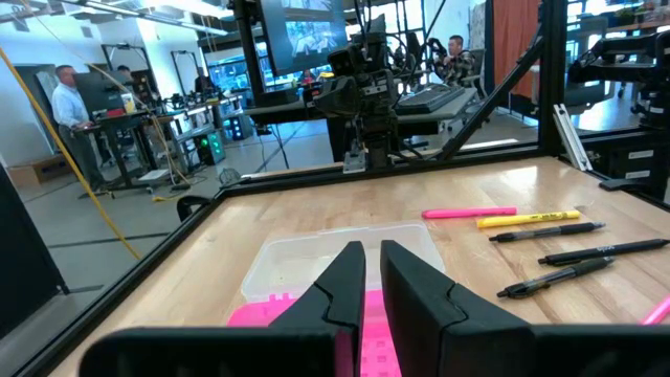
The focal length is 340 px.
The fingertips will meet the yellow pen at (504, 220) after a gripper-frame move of 22cm to the right, 14cm down and 33cm forward.
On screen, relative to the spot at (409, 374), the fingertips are higher.
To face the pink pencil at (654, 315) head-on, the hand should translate 26cm to the right and 14cm down.
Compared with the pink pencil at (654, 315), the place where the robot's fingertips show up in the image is higher.
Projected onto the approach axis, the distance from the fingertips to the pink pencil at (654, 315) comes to 14cm.
